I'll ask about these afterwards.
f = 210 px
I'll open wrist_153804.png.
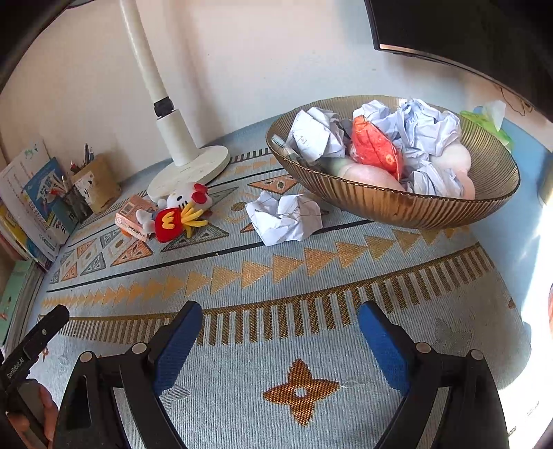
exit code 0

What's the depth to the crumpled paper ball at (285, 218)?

The camera is 148 mm from the crumpled paper ball at (285, 218).

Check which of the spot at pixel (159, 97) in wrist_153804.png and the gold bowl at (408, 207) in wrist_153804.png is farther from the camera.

The more distant is the spot at pixel (159, 97) in wrist_153804.png.

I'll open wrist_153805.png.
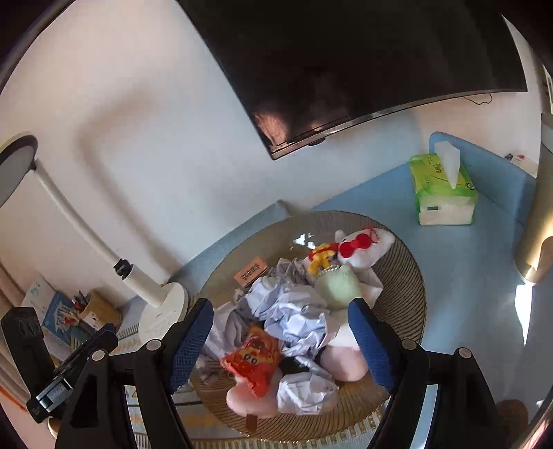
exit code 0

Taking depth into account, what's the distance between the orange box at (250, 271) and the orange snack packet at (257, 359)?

Roughly 112 mm.

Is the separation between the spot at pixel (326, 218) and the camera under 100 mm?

No

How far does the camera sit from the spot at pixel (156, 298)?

Looks like 388 mm.

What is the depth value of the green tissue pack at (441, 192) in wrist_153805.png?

The green tissue pack at (441, 192) in wrist_153805.png sits about 223 mm away.

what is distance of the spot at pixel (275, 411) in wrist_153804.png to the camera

Its depth is about 99 mm.

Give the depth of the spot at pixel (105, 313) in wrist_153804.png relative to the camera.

Somewhere near 173 mm.

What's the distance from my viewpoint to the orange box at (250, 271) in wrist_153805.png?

Somewhere near 259 mm.

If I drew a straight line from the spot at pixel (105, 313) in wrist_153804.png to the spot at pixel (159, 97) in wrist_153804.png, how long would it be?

That's roughly 328 mm.

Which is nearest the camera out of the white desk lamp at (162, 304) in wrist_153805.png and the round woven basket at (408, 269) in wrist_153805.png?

The round woven basket is closest.

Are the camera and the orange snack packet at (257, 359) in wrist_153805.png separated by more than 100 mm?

Yes

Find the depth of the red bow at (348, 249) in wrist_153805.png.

Around 190 mm.

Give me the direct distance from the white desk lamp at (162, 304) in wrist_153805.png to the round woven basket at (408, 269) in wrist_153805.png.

Best guess: 446 mm.

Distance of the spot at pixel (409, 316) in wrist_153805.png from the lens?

Roughly 147 mm.

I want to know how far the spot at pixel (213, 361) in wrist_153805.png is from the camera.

212 mm, roughly.

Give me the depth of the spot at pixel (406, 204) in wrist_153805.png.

Maybe 317 mm.

